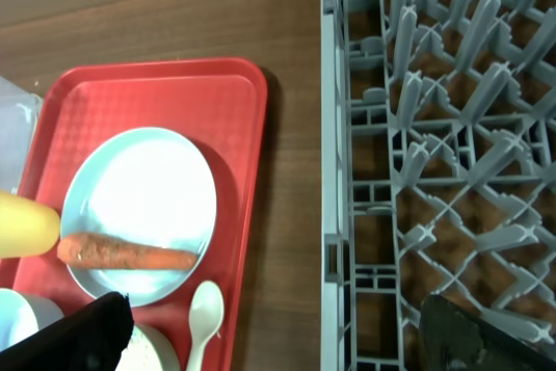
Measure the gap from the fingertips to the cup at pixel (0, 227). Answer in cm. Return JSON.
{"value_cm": 33.8}

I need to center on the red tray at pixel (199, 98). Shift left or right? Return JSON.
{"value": "left"}

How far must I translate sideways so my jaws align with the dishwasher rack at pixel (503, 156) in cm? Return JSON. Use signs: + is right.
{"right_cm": 14.3}

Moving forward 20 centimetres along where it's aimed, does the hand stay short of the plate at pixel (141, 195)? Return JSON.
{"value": true}

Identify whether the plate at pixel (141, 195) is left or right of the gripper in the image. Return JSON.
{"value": "left"}

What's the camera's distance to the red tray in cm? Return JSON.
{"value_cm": 38.0}

